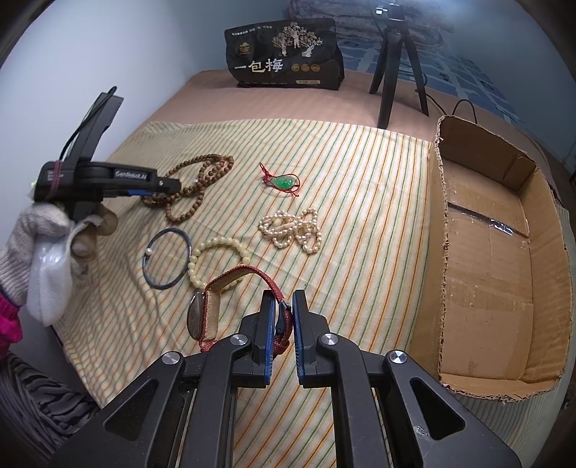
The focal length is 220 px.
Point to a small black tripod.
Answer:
(396, 61)

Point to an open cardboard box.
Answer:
[497,259]

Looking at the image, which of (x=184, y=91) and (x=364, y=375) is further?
(x=184, y=91)

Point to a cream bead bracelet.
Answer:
[216, 259]

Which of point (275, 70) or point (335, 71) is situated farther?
point (275, 70)

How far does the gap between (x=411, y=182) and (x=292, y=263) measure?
15.6 centimetres

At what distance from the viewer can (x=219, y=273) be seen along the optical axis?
0.193 m

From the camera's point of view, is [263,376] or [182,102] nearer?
[263,376]

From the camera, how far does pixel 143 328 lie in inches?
7.02

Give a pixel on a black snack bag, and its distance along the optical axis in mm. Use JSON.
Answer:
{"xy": [284, 58], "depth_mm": 313}

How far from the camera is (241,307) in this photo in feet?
0.573

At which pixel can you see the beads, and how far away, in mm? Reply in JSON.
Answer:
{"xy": [202, 180], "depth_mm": 250}

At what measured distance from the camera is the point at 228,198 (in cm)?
23.5

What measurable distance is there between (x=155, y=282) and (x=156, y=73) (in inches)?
21.82

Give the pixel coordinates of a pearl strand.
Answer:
[295, 229]

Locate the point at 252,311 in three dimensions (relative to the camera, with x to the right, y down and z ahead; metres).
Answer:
(-0.025, 0.058, 0.171)

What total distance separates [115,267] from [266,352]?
0.257 m

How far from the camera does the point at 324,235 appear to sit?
193mm

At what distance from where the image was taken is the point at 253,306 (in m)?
0.173

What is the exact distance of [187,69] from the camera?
0.462 metres

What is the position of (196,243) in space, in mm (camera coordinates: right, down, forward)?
(-89, 5, 214)

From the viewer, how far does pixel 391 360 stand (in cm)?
6.1

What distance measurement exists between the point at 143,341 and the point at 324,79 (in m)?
0.474
